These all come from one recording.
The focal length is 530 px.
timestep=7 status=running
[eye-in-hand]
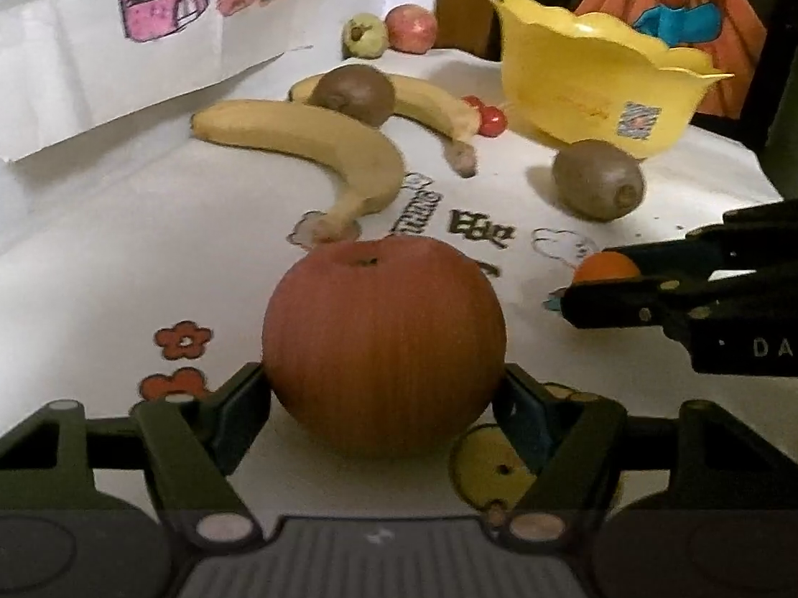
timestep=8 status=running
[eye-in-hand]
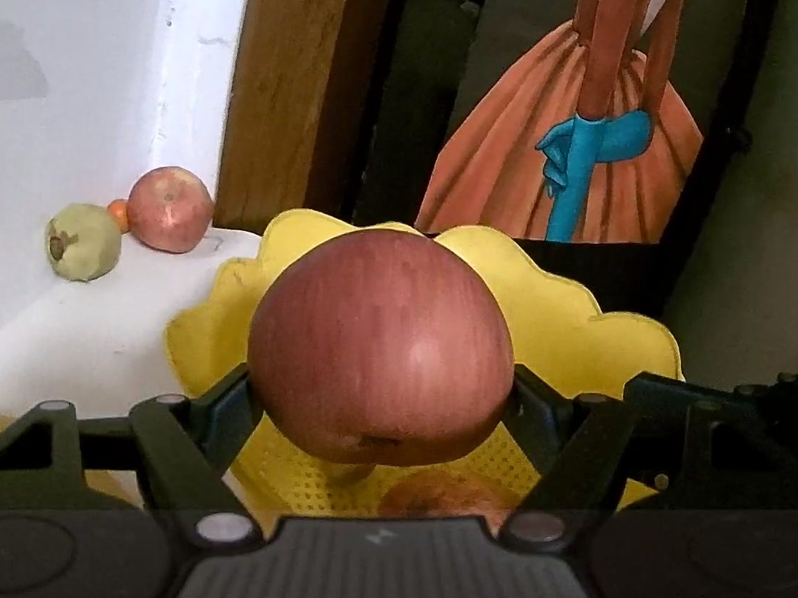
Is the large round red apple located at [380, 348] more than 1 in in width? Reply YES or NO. YES.
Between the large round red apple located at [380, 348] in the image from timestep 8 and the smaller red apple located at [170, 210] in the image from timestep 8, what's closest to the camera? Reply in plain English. The large round red apple.
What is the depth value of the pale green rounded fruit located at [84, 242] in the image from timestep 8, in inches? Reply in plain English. Its depth is about 12.3 in.
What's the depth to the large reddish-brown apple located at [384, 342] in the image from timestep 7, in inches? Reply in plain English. The large reddish-brown apple located at [384, 342] in the image from timestep 7 sits about 4.5 in away.
